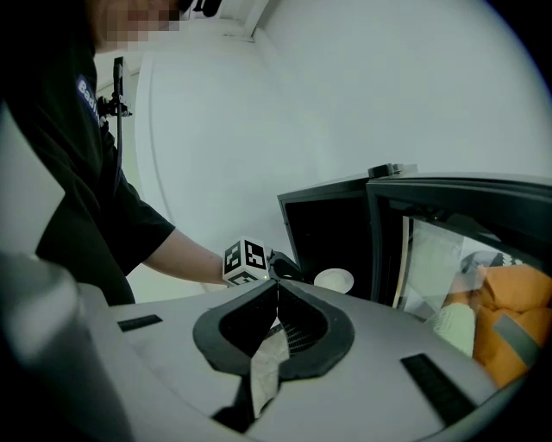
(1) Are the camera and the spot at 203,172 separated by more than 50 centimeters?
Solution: yes
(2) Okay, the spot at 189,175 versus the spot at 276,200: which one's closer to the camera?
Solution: the spot at 189,175
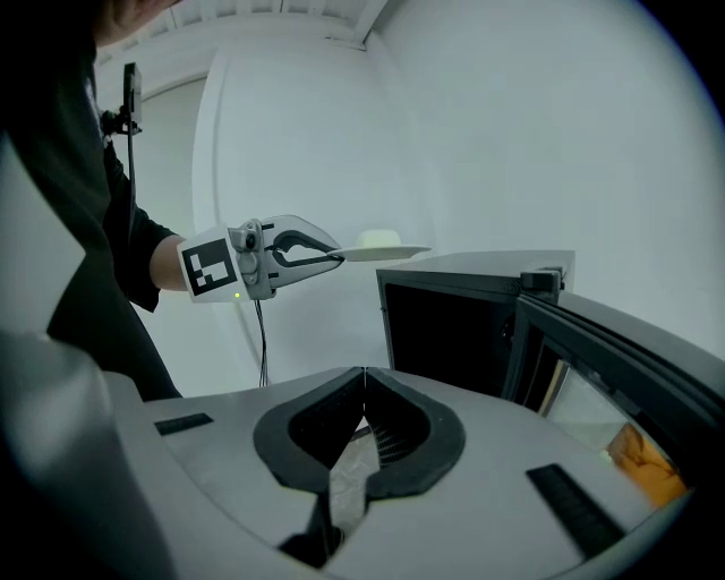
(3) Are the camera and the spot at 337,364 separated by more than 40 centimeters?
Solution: yes
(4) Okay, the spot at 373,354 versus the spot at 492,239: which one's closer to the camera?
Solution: the spot at 492,239
